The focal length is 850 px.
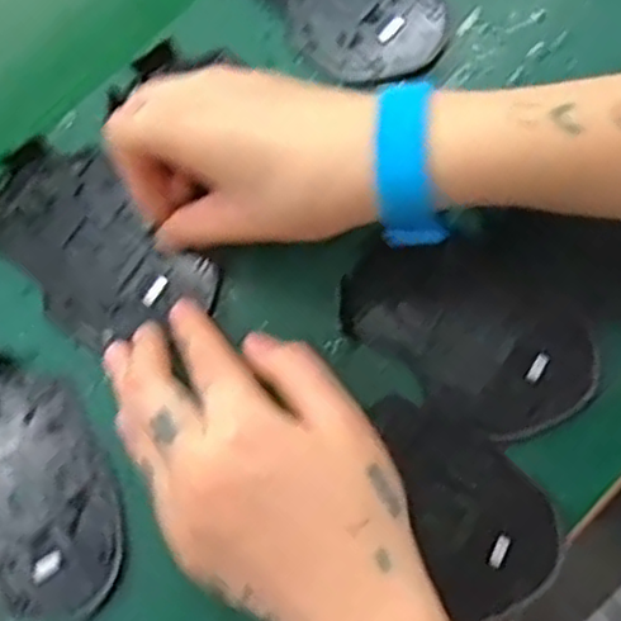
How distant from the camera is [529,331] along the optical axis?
0.371 metres

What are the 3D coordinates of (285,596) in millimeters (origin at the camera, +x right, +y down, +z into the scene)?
(-8, 102, 316)

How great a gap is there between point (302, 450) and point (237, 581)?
0.054 m

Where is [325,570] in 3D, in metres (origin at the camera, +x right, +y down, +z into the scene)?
(0.006, 0.093, 0.312)

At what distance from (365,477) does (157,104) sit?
16.6 centimetres

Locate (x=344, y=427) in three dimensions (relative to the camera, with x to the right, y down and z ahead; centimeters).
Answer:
(1.3, 4.5, 33.2)

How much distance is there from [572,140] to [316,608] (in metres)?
0.191

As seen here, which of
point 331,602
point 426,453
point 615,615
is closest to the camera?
point 331,602

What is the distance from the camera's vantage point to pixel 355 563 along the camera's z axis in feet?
1.021

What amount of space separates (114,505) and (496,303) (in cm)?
18.5

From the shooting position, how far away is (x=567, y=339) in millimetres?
370

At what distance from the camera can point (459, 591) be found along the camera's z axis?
1.182ft

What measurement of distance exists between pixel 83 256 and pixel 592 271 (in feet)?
0.761

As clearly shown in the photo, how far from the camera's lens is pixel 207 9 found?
16.12 inches

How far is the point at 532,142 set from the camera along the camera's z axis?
0.300m

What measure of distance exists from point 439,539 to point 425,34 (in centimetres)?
23.4

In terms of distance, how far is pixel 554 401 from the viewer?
369mm

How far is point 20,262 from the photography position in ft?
1.311

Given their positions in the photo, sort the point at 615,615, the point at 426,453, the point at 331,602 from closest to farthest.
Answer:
the point at 331,602 < the point at 426,453 < the point at 615,615

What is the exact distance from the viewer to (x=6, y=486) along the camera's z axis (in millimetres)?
382

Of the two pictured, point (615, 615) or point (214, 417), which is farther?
point (615, 615)

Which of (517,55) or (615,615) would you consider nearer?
(517,55)
